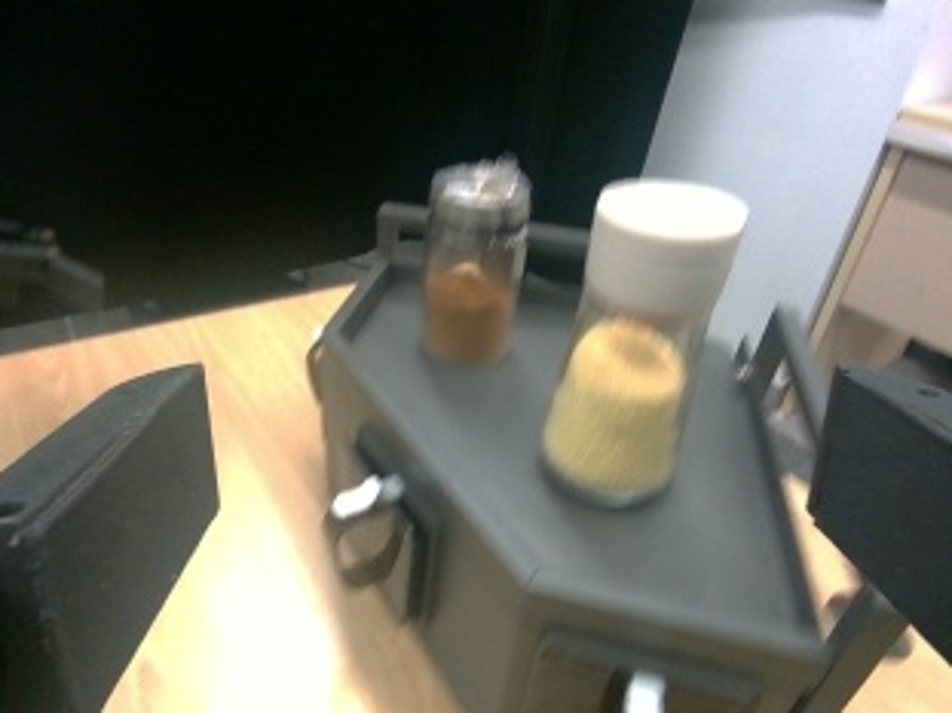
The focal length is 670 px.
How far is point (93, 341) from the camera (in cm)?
61.6
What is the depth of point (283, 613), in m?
0.397
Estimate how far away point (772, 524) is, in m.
0.314
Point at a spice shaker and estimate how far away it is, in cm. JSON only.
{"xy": [665, 221], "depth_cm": 26.9}
